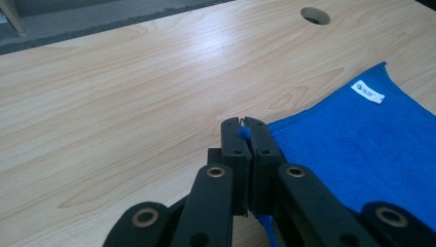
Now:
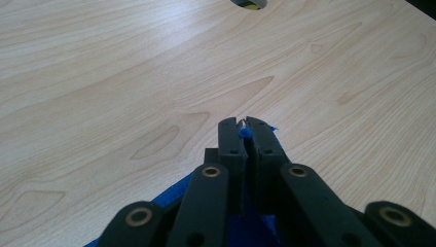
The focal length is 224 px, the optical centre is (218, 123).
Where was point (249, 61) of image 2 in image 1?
[326, 58]
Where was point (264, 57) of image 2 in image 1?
[335, 55]
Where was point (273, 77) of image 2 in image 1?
[343, 68]
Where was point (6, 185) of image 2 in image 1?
[210, 116]
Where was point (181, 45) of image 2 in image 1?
[280, 47]
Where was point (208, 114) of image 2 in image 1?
[306, 88]
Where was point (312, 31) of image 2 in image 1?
[366, 39]
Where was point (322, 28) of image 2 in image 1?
[374, 36]
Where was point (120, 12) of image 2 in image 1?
[238, 27]
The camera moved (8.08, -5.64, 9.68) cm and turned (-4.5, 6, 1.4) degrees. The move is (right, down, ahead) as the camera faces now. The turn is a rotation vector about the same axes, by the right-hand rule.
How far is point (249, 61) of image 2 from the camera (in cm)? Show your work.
In image 1: (326, 58)
Lens distortion: small
With the camera's turn undone = (326, 58) rotated by (4.5, -6, -1.4) degrees = (299, 39)
Shift in x = 299 - 249 = 50 px
Pixels from centre = 299 - 218 = 81 px
Depth = (focal length * move right - pixels from centre * move ahead) / shift = (224 * 8.08 - 81 * 9.68) / 50 = (1809.92 - 784.08) / 50 = 1025.84 / 50 = 20.5 cm
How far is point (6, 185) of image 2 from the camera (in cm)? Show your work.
In image 1: (210, 116)
Lens distortion: small
With the camera's turn undone = (210, 116) rotated by (4.5, -6, -1.4) degrees = (186, 99)
Shift in x = 186 - 6 = 180 px
Pixels from centre = 186 - 218 = -32 px
Depth = (focal length * move right - pixels from centre * move ahead) / shift = (224 * 8.08 - (-32) * 9.68) / 180 = (1809.92 - (-309.76)) / 180 = 2119.68 / 180 = 11.8 cm
